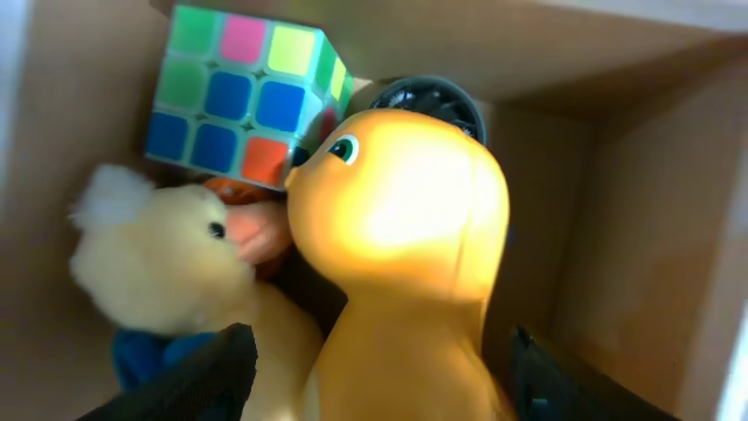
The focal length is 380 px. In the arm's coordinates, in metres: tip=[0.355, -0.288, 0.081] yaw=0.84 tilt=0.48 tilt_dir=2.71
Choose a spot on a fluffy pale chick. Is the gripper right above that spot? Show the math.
Fluffy pale chick: pixel (158, 257)
Where the gripper would land: (376, 337)
Offset right in the picture ≈ -0.071 m
Offset up in the picture ≈ 0.018 m
Picture right, in the arm's axes = (cos(yaw), sin(yaw)) = (cos(0.84), sin(0.84)) = (0.667, 0.745)
Picture up, in the arm's axes = (-sin(yaw), cos(yaw)) = (-0.745, 0.667)
Move = offset right · picture right + offset up · picture up = -0.071 · (0.667, 0.745) + 0.018 · (-0.745, 0.667) = (-0.061, -0.041) m
Goal = tip + move = (0.355, -0.288) + (-0.061, -0.041) = (0.294, -0.329) m
Length of the move = √((-0.061)² + (-0.041)²) = 0.073 m
Lined up (within 0.02 m)? 0.073 ≥ 0.02, so no
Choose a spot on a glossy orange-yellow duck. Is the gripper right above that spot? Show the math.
Glossy orange-yellow duck: pixel (408, 234)
Where the gripper would land: (376, 337)
Offset right in the picture ≈ 0.009 m
Offset up in the picture ≈ 0.028 m
Picture right, in the arm's axes = (cos(yaw), sin(yaw)) = (cos(0.84), sin(0.84)) = (0.667, 0.745)
Picture up, in the arm's axes = (-sin(yaw), cos(yaw)) = (-0.745, 0.667)
Move = offset right · picture right + offset up · picture up = 0.009 · (0.667, 0.745) + 0.028 · (-0.745, 0.667) = (-0.015, 0.025) m
Goal = tip + move = (0.355, -0.288) + (-0.015, 0.025) = (0.340, -0.263) m
Length of the move = √((-0.015)² + 0.025²) = 0.029 m
Lined up (within 0.02 m)? 0.029 ≥ 0.02, so no
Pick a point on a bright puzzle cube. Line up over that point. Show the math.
Bright puzzle cube: pixel (244, 99)
Where the gripper would land: (376, 337)
Offset right in the picture ≈ -0.049 m
Offset up in the picture ≈ 0.071 m
Picture right, in the arm's axes = (cos(yaw), sin(yaw)) = (cos(0.84), sin(0.84)) = (0.667, 0.745)
Picture up, in the arm's axes = (-sin(yaw), cos(yaw)) = (-0.745, 0.667)
Move = offset right · picture right + offset up · picture up = -0.049 · (0.667, 0.745) + 0.071 · (-0.745, 0.667) = (-0.086, 0.011) m
Goal = tip + move = (0.355, -0.288) + (-0.086, 0.011) = (0.269, -0.277) m
Length of the move = √((-0.086)² + 0.011²) = 0.087 m
Lined up to begin with (within 0.02 m)? 0.087 ≥ 0.02, so no
